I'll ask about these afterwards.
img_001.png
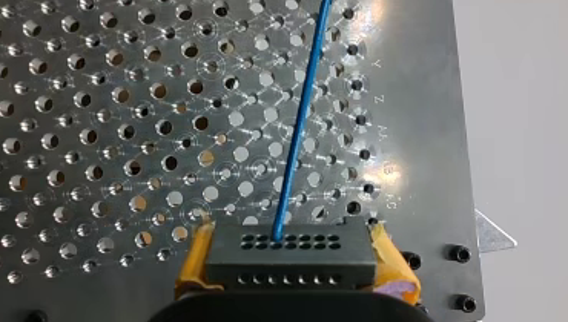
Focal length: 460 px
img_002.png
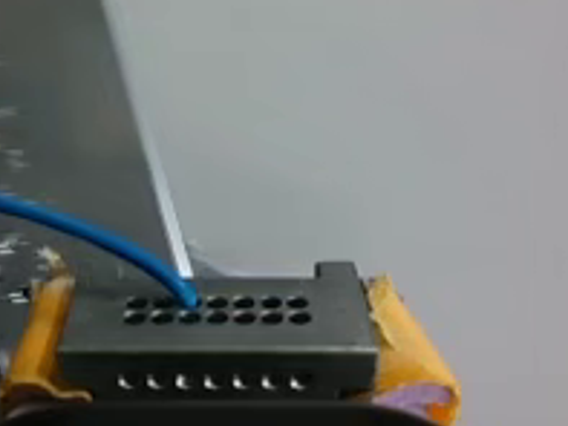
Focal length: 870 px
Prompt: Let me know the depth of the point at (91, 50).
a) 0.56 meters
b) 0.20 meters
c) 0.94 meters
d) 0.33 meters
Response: d

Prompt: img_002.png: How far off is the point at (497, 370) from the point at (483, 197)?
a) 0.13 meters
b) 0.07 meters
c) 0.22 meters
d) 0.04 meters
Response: b

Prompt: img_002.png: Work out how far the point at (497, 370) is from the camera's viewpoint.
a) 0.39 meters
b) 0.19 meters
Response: a

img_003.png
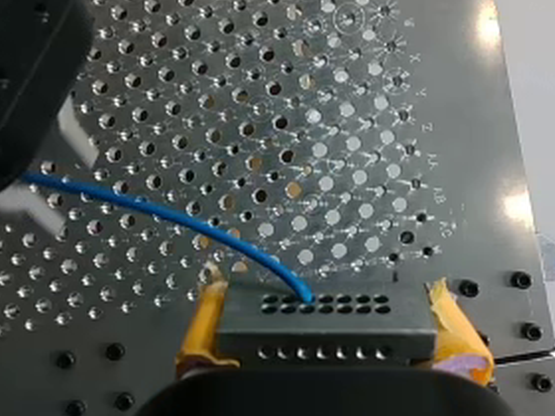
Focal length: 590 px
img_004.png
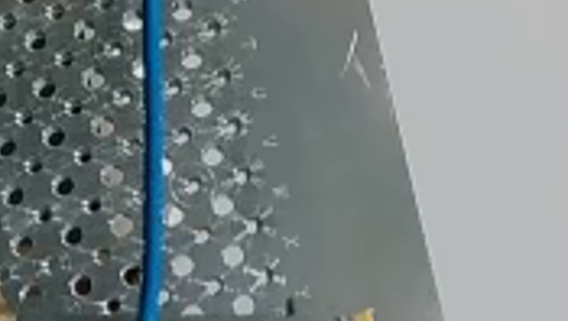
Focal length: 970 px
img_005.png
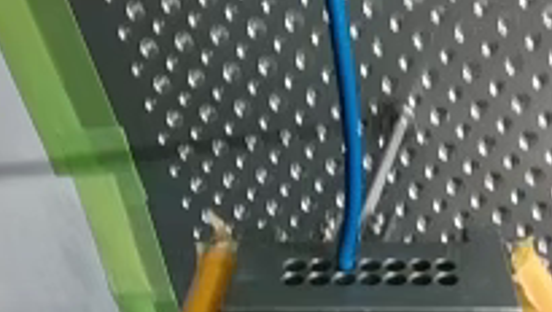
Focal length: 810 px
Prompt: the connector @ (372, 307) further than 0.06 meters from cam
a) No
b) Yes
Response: b

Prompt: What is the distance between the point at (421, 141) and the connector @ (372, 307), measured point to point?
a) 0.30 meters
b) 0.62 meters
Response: a

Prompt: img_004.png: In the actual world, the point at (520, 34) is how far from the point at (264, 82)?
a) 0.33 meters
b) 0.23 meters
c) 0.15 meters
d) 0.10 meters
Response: d

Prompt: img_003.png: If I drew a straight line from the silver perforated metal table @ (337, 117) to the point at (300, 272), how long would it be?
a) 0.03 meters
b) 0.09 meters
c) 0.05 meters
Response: b

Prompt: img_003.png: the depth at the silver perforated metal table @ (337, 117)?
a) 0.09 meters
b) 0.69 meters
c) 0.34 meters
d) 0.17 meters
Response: c

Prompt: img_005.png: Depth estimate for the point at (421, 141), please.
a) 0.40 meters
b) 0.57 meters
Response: a

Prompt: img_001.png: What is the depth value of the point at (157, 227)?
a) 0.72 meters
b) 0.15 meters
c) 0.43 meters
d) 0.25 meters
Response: d

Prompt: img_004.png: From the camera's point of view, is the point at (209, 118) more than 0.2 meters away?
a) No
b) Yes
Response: b

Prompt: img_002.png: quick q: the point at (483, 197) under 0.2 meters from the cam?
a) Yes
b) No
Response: b

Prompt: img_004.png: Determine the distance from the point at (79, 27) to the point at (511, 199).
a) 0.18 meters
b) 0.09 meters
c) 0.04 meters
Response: a

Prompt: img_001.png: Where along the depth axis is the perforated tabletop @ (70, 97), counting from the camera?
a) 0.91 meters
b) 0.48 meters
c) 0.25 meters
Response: c

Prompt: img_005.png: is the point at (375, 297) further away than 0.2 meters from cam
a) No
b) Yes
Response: a

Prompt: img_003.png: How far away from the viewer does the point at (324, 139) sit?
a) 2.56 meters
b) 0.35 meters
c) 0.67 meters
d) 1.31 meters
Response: b

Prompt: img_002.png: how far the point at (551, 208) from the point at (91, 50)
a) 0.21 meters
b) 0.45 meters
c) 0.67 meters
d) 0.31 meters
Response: a

